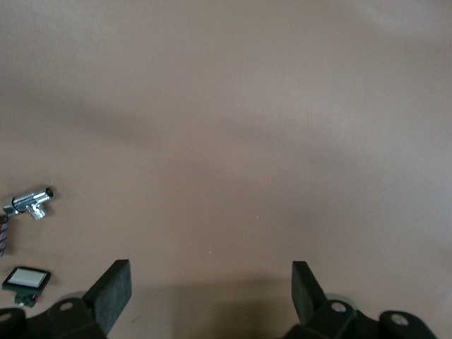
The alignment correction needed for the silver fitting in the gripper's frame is 0.255 metres left and 0.004 metres up.
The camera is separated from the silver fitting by 0.364 metres.
